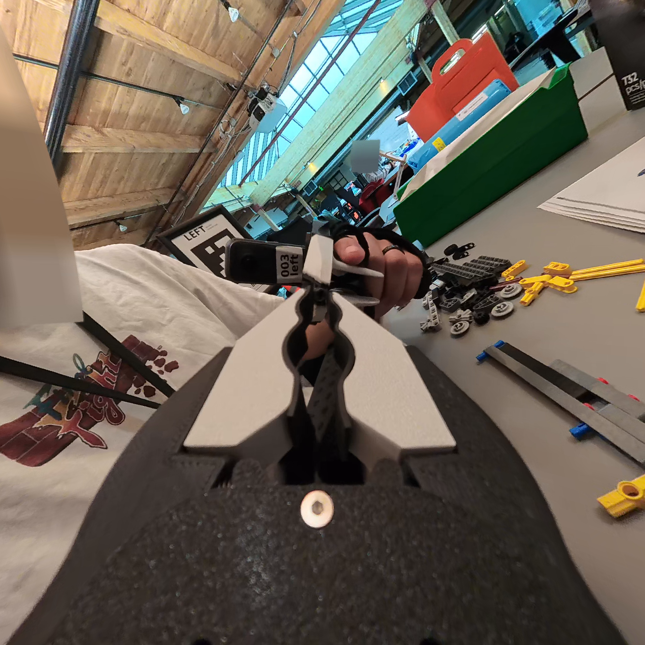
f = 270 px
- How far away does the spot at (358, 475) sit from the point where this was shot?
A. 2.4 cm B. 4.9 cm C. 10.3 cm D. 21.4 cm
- D
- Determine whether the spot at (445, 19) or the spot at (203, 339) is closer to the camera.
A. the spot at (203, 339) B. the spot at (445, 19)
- A
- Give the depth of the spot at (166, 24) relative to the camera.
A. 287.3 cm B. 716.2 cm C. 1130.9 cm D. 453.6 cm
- A
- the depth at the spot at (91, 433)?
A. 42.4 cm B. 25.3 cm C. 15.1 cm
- B
